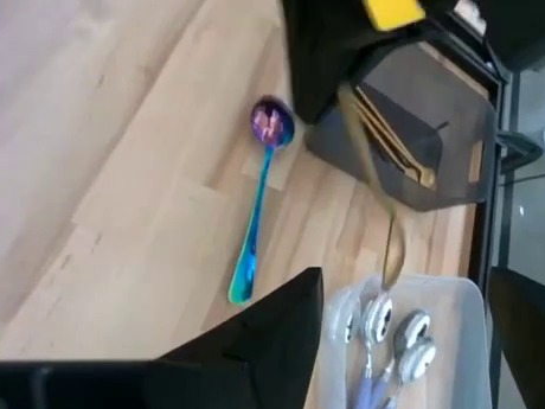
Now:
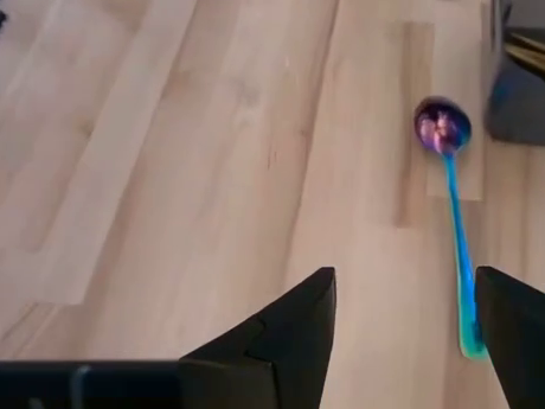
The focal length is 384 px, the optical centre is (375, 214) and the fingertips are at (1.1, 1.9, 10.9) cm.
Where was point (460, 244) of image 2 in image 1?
[255, 217]
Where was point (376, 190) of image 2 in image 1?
[199, 151]
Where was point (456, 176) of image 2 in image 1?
[270, 166]
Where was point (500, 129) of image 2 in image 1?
[315, 144]
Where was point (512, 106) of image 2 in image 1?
[331, 131]
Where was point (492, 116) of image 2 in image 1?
[313, 132]
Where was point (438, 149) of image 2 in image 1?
[263, 140]
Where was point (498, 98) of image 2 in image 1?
[323, 121]
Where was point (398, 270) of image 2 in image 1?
[197, 222]
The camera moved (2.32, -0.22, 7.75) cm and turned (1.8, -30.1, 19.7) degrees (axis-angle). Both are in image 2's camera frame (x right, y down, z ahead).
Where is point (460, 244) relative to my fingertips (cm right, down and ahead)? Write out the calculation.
Same point in image 1: (255, 217)
Lens distortion: small, but the shift is too small to rely on once the turn is undone
Estimated depth: about 26.9 cm
Right of the camera = (x - centre x) * depth / focal length = (460 - 375) * 26.9 / 384 = 6.0 cm
Down from the camera = (y - centre y) * depth / focal length = (244 - 214) * 26.9 / 384 = 2.1 cm
Offset = (right, down, depth) - fingertips = (6.0, 2.1, 26.9) - (1.1, 1.9, 10.9) = (4.9, 0.2, 16.0) cm
Between the fingers? no
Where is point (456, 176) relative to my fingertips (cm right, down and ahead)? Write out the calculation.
Same point in image 1: (270, 166)
Lens distortion: small
Without the rotation = (270, 166) rotated by (-1.8, 30.1, -19.7) degrees = (464, 182)
Shift in x = 464 - 456 = 8 px, too small to triangulate
Estimated depth: about 29.4 cm
Right of the camera = (x - centre x) * depth / focal length = (456 - 375) * 29.4 / 384 = 6.2 cm
Down from the camera = (y - centre y) * depth / focal length = (176 - 214) * 29.4 / 384 = -2.9 cm
Offset = (right, down, depth) - fingertips = (6.2, -2.9, 29.4) - (1.1, 1.9, 10.9) = (5.1, -4.8, 18.5) cm
Between the fingers? no
